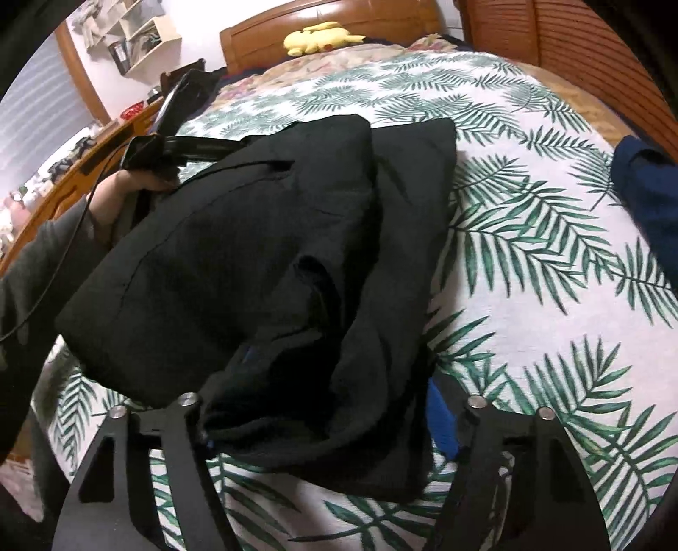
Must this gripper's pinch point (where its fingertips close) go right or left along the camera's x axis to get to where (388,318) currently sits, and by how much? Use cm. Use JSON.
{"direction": "right", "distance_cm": 2.4}

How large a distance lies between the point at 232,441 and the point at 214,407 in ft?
0.046

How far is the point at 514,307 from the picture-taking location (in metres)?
0.114

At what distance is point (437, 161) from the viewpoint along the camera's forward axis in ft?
0.580

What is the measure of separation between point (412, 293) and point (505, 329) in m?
0.054

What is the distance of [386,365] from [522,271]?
0.105 metres

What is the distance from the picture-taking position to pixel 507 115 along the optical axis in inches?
9.07

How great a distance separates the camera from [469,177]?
195mm

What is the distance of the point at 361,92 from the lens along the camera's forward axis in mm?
425

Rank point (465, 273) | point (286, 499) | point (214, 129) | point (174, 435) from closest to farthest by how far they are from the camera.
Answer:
point (174, 435), point (286, 499), point (465, 273), point (214, 129)

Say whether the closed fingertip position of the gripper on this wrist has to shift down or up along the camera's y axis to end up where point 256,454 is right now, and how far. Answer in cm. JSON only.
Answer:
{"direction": "down", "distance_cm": 2.8}

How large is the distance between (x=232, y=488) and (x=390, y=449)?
0.253 ft

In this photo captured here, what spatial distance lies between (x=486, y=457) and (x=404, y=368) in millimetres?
55

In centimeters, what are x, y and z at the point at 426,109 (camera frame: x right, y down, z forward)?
(13.7, -24.7, 29.9)

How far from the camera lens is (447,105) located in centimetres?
29.1

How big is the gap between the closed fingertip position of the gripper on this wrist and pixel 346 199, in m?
0.081

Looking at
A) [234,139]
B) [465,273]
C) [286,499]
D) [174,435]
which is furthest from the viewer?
[234,139]

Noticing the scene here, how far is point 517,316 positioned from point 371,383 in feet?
0.281

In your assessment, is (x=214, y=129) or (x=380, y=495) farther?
(x=214, y=129)

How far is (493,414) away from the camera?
6.5 cm

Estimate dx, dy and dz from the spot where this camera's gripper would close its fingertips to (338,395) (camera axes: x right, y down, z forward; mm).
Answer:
(2, 10, -31)

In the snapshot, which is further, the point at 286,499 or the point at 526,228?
the point at 526,228

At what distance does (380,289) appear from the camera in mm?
117

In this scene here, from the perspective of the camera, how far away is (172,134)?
0.199 meters

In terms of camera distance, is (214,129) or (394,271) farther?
(214,129)

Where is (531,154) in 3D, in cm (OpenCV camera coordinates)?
(20.7, -13.0, 18.5)

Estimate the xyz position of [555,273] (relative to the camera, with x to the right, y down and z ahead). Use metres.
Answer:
(0.138, -0.004, 0.116)
